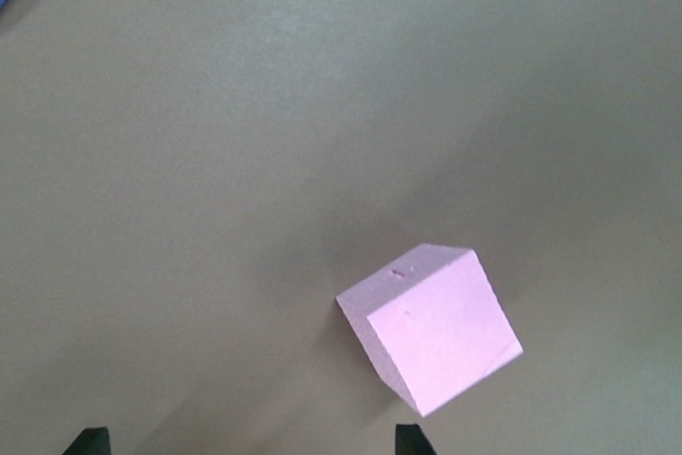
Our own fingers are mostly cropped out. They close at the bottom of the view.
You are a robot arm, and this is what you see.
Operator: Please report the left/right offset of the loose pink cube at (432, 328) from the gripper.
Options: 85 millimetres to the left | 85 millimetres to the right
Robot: 85 millimetres to the right
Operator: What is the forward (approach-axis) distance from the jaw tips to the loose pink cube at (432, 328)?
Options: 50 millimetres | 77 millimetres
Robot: 77 millimetres
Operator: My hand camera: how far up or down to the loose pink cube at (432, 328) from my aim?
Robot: 16 millimetres up.
